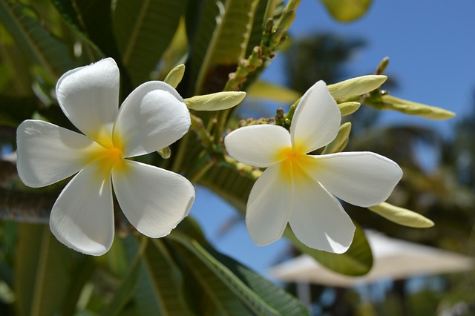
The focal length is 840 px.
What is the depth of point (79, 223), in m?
0.331
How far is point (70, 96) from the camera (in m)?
0.327
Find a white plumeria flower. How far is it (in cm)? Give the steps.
Position in the image: (107, 157)
Edges: (103, 59), (109, 248)
Size in pixels = √((109 − 103)² + (248 − 59)²) = 189 px
Actual size ≈ 7.4 cm
Depth = focal length × actual size / size in pixels = 840 × 7.4 / 189 = 32.9 cm
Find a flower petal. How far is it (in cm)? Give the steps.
Position in the image: (357, 176)
Edges: (307, 169), (397, 182)
Size in pixels = √((397 − 307)² + (182 − 169)²) = 91 px
Actual size ≈ 3.6 cm
Depth = focal length × actual size / size in pixels = 840 × 3.6 / 91 = 33.2 cm
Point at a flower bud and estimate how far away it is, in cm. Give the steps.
Position in the image: (401, 216)
Edges: (369, 207), (433, 225)
Size in pixels = √((433 − 369)² + (225 − 207)²) = 66 px
Actual size ≈ 3.1 cm
Depth = focal length × actual size / size in pixels = 840 × 3.1 / 66 = 39.5 cm
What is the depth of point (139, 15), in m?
0.581
